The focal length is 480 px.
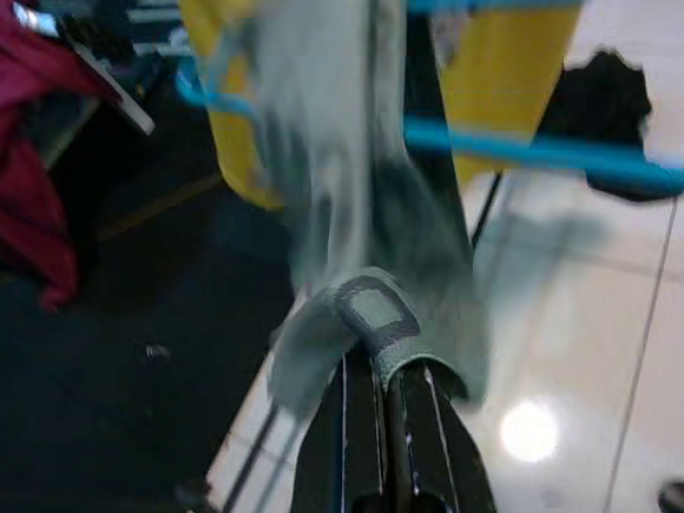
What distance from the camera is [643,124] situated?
0.992 metres

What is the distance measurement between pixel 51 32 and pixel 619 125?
1203 mm

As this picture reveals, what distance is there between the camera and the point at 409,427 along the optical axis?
76 millimetres

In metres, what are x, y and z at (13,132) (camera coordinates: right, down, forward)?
(-0.723, -0.273, 1.053)

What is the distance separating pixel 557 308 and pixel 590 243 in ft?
0.486

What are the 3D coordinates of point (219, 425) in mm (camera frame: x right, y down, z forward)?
(-244, 336, 947)

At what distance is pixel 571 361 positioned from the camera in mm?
821

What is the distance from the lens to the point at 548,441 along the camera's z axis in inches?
30.38

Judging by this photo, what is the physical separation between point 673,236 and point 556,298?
24.0cm

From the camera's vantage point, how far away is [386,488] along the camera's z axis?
0.070 metres

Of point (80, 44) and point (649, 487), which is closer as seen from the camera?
point (649, 487)

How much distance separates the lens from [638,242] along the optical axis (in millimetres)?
879

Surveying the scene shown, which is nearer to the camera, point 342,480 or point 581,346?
point 342,480

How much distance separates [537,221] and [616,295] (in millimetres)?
206

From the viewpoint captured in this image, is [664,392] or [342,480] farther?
[664,392]

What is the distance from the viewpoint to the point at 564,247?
918 millimetres

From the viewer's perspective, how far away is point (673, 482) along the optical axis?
0.699 metres
